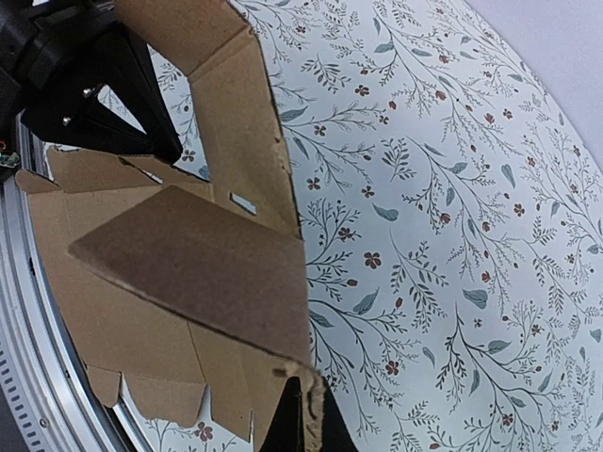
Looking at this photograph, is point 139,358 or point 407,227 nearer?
point 139,358

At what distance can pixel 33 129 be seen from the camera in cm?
11.4

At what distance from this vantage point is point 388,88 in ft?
1.17

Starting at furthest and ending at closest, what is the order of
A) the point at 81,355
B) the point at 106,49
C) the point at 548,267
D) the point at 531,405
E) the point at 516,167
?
the point at 516,167 → the point at 548,267 → the point at 531,405 → the point at 81,355 → the point at 106,49

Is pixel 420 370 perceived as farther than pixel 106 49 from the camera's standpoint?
Yes

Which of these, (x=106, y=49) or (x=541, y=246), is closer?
(x=106, y=49)

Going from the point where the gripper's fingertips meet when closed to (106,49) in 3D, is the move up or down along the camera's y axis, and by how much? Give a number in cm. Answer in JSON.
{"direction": "up", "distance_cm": 12.5}

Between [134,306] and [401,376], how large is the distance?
0.784 ft

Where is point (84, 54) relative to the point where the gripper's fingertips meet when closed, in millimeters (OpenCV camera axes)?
(-91, -123, 5)

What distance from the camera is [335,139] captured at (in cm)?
33.1

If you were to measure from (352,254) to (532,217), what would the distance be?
0.24 metres

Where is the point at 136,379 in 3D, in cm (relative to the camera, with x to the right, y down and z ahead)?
(-14.6, 13.6, 23.4)

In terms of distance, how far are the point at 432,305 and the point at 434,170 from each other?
0.14 m

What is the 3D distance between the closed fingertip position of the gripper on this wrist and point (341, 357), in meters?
0.19

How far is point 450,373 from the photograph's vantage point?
271 millimetres

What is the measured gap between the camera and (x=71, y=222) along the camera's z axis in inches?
7.17

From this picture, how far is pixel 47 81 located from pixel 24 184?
0.12 meters

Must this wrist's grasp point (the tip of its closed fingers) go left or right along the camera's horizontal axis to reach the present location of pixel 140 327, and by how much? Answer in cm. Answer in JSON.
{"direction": "left", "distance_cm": 12.3}

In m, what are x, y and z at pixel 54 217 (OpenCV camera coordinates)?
(-0.174, -0.005, 0.179)

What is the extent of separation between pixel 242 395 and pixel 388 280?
16.7 centimetres

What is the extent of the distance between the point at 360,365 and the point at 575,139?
1.541ft

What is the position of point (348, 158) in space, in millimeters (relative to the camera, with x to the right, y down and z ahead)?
(47, -67, 325)

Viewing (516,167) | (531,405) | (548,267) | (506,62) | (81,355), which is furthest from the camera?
(506,62)

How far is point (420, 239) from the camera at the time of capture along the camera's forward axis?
0.31 meters

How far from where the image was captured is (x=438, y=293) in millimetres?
293

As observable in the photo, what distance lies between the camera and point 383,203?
31.4 centimetres

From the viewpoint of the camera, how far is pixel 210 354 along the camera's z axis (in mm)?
214
